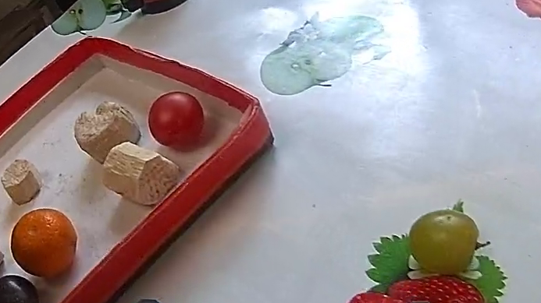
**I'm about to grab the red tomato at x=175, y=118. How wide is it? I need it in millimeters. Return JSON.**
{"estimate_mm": 32}

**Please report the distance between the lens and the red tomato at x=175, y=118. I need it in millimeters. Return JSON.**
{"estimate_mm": 256}

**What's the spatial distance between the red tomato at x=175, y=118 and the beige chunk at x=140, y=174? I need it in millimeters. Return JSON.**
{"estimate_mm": 41}

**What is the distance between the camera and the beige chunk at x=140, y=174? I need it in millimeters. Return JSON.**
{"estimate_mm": 233}

